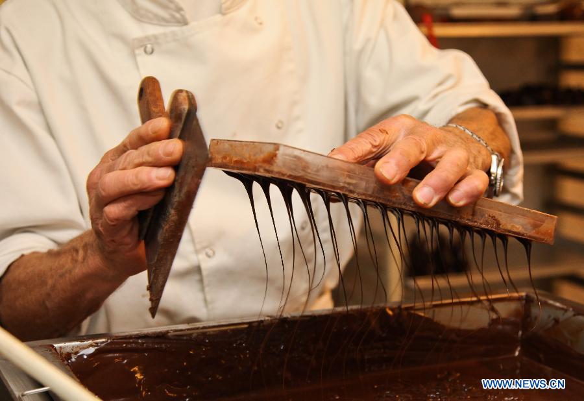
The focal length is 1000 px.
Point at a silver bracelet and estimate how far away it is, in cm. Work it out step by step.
Position in the image: (494, 163)
Edge pixels: (457, 124), (502, 189)
Apparent span = sqrt((502 - 457)^2 + (189 - 124)^2) = 79 px
Real span ≈ 6.3 cm
Distance = focal length * real span / apparent span = 1000 * 6.3 / 79 = 79.7 cm
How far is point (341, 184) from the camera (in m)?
0.628
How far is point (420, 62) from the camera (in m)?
0.967
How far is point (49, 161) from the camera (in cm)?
83.1
